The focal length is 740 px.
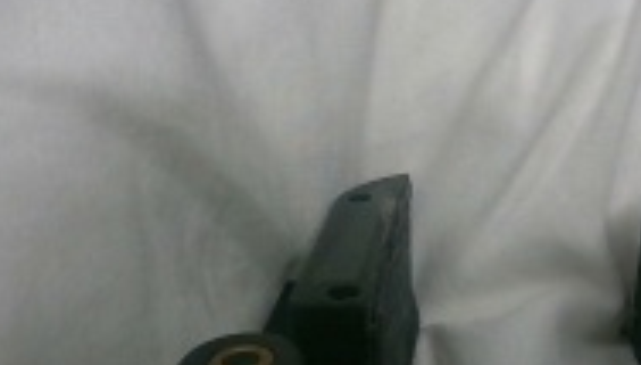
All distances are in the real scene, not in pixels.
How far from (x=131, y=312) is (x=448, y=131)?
8.0 cm

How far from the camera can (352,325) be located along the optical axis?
79mm

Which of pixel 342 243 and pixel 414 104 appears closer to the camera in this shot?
pixel 342 243

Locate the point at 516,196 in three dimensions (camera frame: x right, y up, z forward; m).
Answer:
(0.043, -0.003, 0.159)

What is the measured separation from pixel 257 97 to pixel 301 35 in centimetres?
2.0

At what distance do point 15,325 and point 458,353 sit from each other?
0.072 metres

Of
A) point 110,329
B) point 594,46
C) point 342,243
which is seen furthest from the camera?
point 594,46

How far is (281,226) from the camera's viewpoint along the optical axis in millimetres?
163

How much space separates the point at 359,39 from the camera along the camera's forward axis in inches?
7.24

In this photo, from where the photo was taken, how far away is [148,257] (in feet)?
0.477

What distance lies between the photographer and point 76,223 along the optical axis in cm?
14.4

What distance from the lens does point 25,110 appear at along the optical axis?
15.8 centimetres

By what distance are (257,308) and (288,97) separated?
0.179ft

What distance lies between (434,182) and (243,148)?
43mm

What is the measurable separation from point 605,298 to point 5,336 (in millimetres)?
103

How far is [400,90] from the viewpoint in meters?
0.178

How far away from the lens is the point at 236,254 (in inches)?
6.04

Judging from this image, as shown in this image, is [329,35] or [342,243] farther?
[329,35]

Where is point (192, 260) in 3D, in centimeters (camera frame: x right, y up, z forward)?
(-2.4, -1.5, 14.9)

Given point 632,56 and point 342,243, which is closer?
point 342,243

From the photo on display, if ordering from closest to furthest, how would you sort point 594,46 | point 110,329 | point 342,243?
point 342,243
point 110,329
point 594,46

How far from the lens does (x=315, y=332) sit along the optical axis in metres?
0.080

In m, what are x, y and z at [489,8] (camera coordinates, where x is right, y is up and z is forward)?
(0.043, 0.044, 0.184)
